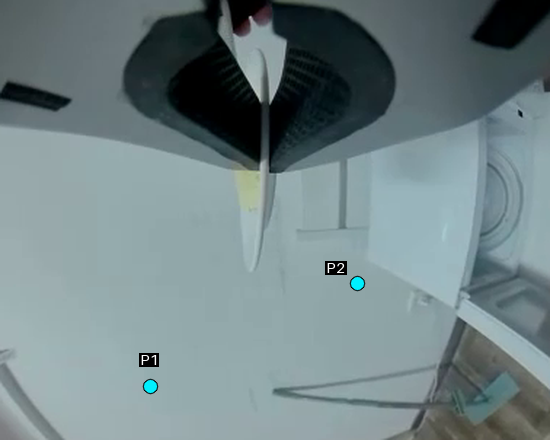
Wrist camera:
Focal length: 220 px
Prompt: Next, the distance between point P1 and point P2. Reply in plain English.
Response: roughly 76.9 cm

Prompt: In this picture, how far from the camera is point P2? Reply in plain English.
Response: That's 61.3 cm.

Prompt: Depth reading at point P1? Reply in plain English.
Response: It's about 53.5 cm away.

